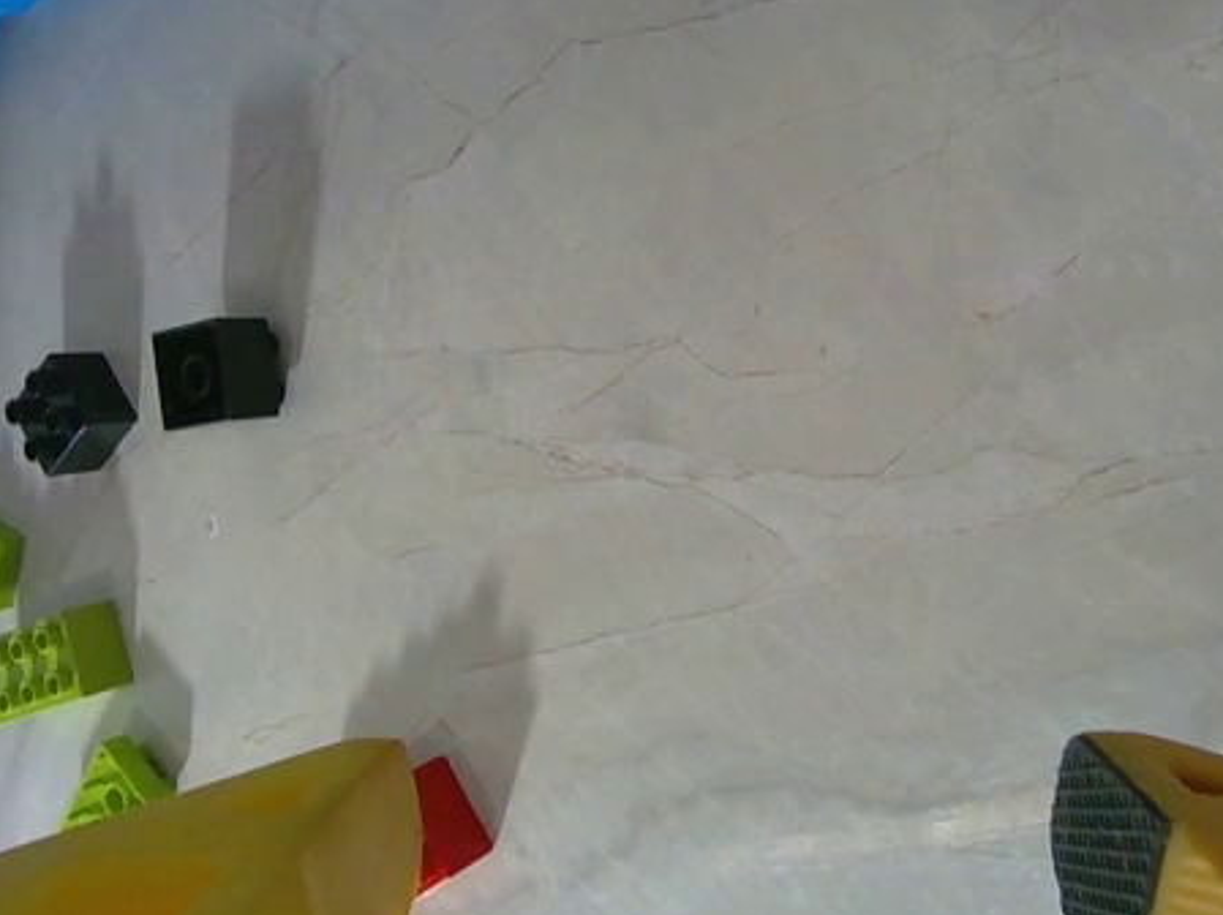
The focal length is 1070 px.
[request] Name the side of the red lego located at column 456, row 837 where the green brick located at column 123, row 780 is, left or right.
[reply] left
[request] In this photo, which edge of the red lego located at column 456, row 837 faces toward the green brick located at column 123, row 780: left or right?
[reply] left
